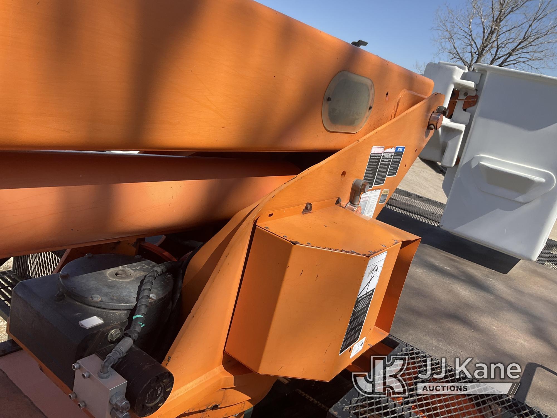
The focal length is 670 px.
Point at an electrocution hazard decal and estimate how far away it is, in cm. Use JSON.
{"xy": [363, 300], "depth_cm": 198.8}
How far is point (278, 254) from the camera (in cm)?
177.1
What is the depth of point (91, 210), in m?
1.618
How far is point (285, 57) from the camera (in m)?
1.800
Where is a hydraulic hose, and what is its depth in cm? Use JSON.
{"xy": [137, 316], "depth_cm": 166.8}
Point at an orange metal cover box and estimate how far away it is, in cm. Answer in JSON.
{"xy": [317, 291], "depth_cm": 183.1}
